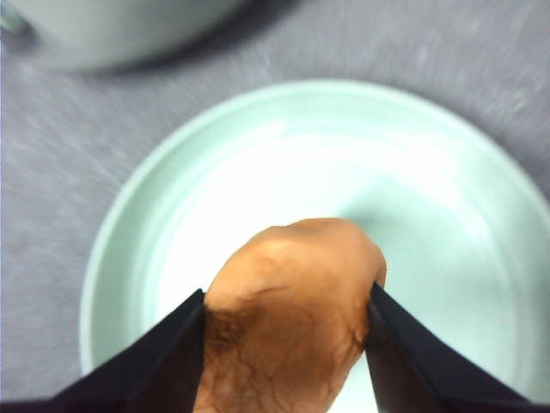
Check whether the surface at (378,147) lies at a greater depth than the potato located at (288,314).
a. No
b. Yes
b
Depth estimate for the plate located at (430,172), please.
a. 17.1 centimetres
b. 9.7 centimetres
a
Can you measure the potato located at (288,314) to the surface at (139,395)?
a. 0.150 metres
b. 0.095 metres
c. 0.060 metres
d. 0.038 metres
d
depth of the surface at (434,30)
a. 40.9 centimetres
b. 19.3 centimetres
b
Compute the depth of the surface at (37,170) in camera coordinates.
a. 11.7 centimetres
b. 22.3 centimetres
b
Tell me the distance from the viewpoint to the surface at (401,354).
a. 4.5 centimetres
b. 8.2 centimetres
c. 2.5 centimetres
b
